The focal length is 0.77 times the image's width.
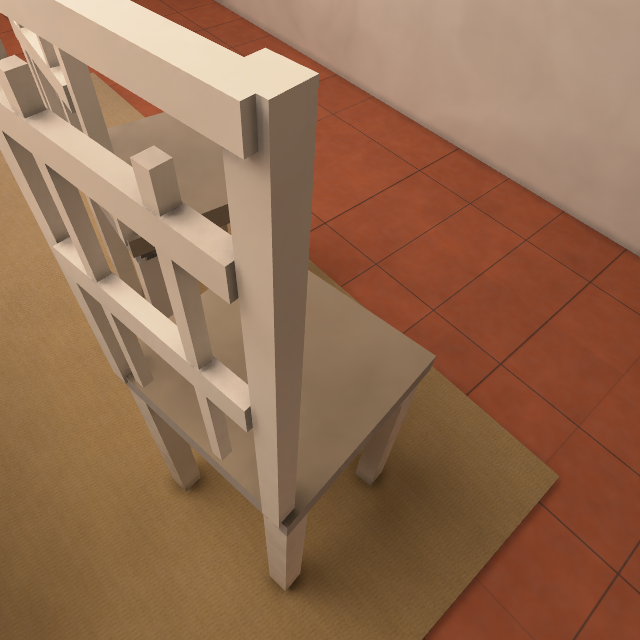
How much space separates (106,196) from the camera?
1.326 feet

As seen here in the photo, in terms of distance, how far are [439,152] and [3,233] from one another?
194.1 centimetres

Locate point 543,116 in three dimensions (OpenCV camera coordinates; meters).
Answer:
(0.932, -0.848, 2.086)

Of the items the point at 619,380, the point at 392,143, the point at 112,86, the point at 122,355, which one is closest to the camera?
the point at 122,355

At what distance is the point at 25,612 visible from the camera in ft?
3.863

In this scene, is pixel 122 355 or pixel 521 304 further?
pixel 521 304

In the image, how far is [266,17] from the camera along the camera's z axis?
3.081 metres

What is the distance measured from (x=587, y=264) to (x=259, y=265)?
6.752ft

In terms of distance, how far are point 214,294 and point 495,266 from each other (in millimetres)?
1346

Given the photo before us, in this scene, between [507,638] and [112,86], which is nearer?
[507,638]

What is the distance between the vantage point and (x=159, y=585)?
4.028 feet

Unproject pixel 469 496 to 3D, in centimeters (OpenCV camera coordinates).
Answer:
(42.0, 49.6, 140.6)

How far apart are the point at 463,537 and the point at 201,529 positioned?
0.695 m

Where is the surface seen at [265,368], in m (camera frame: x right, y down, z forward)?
(-0.045, 0.040, 0.416)

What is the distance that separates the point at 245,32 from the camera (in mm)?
3126

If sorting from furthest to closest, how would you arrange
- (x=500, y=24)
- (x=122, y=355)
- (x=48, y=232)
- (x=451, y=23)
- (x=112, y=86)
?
(x=112, y=86)
(x=451, y=23)
(x=500, y=24)
(x=122, y=355)
(x=48, y=232)

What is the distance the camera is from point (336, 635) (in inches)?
46.67

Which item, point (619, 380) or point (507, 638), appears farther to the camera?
point (619, 380)

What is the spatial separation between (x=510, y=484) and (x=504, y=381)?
360 mm

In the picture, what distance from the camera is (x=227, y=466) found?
2.639 ft

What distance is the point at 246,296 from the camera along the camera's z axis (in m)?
0.358

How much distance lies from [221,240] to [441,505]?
124.9cm

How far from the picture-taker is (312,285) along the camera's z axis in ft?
3.448
